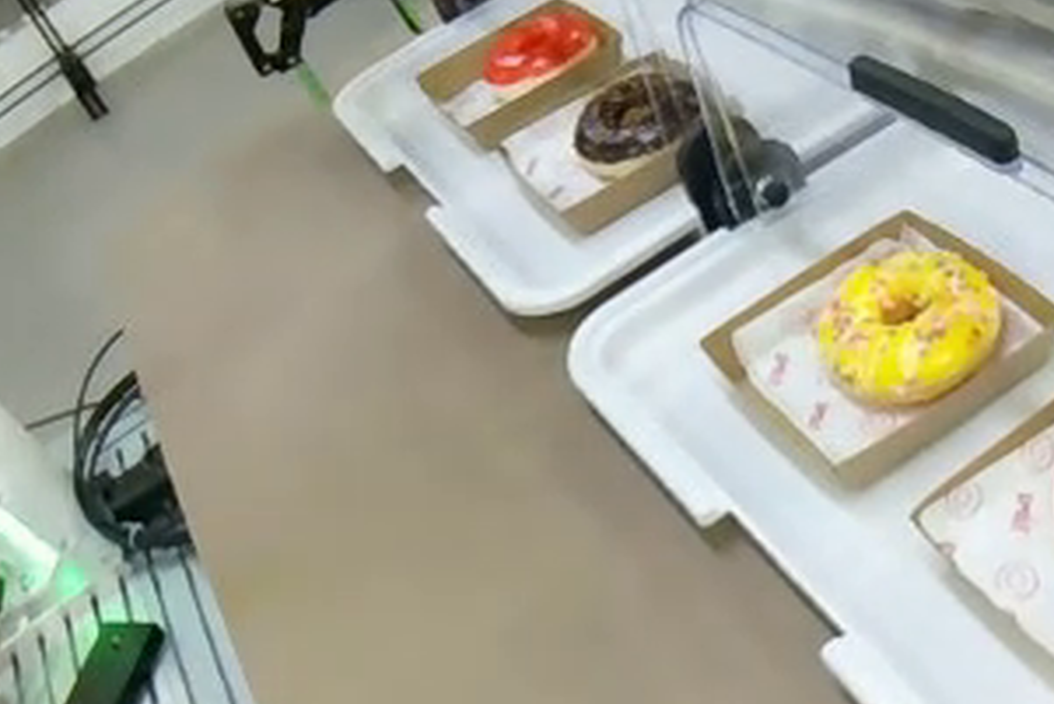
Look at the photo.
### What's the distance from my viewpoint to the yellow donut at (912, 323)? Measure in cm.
61.6 centimetres.

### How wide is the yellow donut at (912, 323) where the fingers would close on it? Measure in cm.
9.2 centimetres.

